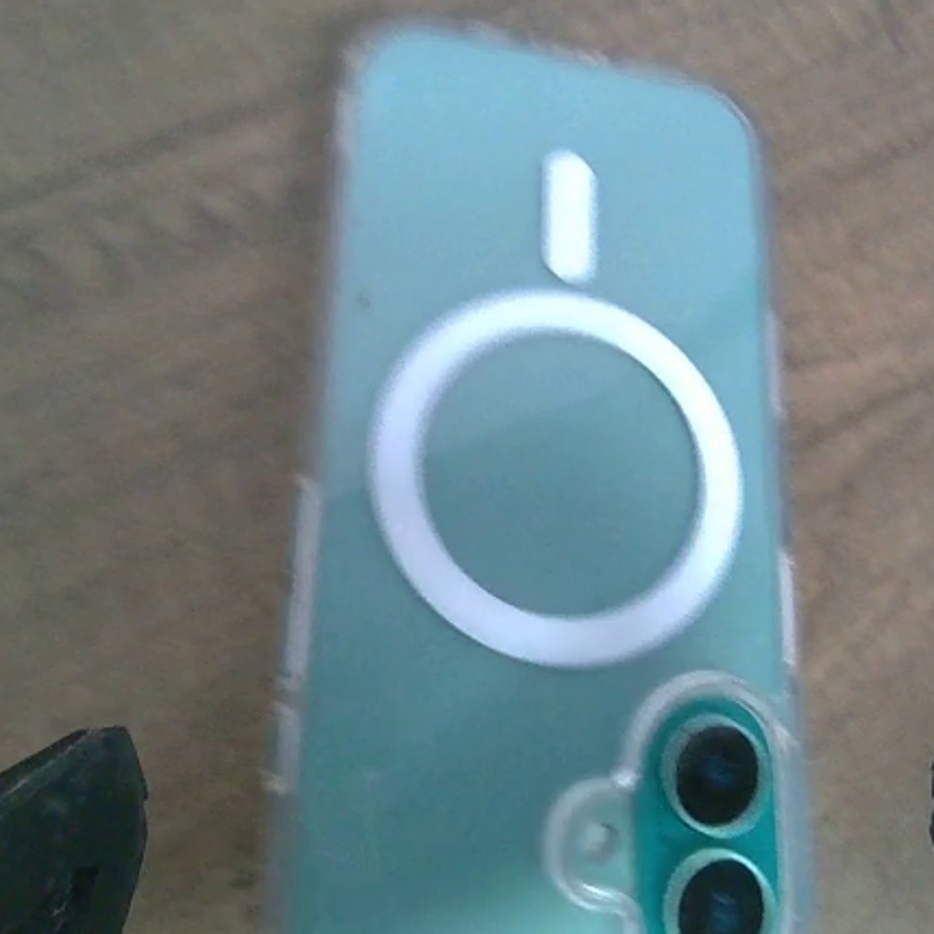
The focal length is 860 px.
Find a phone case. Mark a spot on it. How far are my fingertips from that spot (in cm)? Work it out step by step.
Where the fingertips would meet: at (536, 775), depth ~ 9.5 cm
Phone case: at (538, 608), depth ~ 11.9 cm
Forward = object depth - fingertip depth = 11.9 - 9.5 = 2.4 cm
Right of the fingertips ~ 0.0 cm
Down from the fingertips ~ -1.5 cm
Distance = sqrt(forward**2 + right**2 + down**2) = sqrt(2.4**2 + 0.0**2 + (-1.5)**2) = 2.8 cm
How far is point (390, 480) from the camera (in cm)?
11.8
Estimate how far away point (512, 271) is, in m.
0.132
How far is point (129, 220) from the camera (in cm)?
12.8
